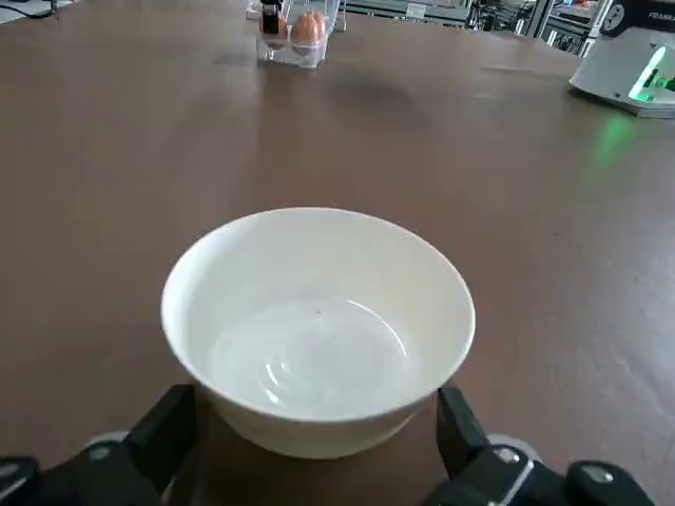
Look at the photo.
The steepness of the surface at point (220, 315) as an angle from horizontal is 67 deg.
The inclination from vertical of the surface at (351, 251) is 23 deg.
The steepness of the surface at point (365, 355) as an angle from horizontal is 10 deg.
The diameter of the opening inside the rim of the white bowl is 10.4 cm.
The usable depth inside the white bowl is 4.2 cm.
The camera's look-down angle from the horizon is 37 deg.
